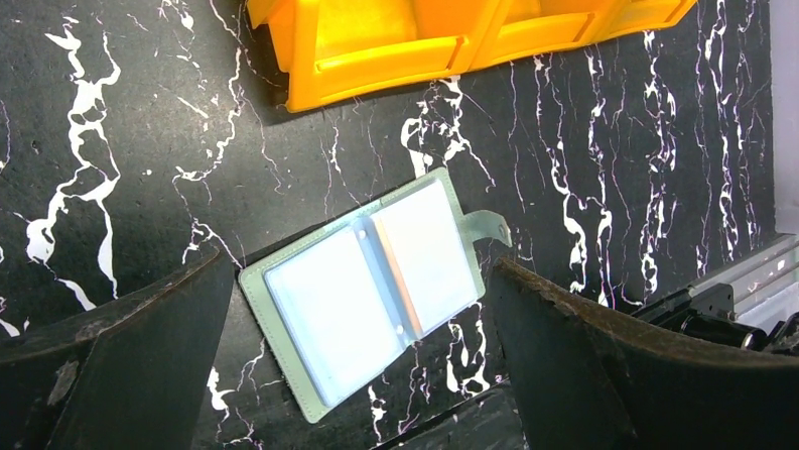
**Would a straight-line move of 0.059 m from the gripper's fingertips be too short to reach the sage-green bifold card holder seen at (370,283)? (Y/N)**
Y

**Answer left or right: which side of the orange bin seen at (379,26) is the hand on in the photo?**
left

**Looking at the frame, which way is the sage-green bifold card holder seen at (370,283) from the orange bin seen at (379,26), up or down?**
down

